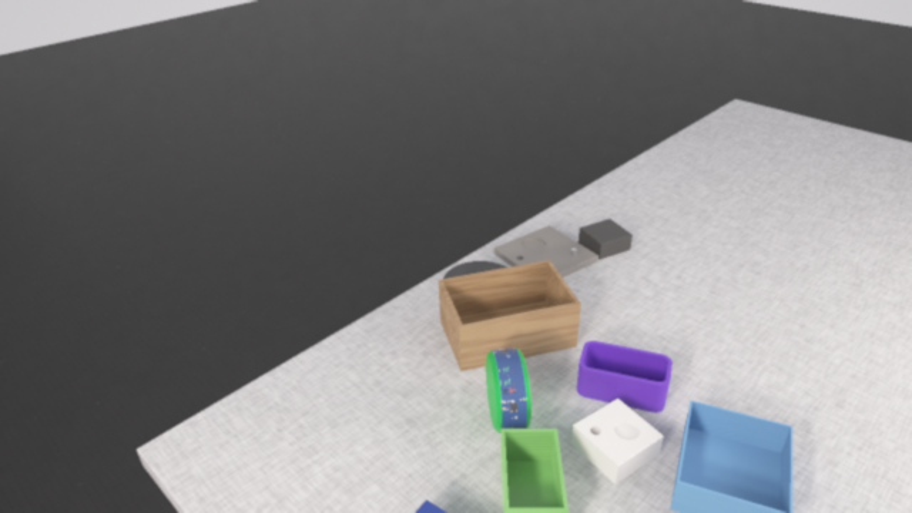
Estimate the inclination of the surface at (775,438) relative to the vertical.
0°.
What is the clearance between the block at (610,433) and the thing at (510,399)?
0.043 m.
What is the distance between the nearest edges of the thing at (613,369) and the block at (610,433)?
0.018 m.
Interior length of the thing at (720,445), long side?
0.104 m.
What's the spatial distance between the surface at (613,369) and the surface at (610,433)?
0.117 m.
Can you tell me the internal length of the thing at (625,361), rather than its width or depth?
0.088 m.
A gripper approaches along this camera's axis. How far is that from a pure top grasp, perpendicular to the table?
56°.
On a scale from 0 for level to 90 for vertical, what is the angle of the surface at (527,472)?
0°.
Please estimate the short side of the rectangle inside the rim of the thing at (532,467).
0.047 m.
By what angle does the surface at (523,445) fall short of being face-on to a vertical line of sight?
90°.
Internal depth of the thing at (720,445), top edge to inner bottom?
0.038 m.
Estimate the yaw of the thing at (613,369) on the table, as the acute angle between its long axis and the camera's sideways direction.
19°.
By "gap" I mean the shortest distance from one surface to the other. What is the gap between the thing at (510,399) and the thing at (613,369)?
0.067 m.
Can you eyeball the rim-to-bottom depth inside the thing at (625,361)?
0.037 m.
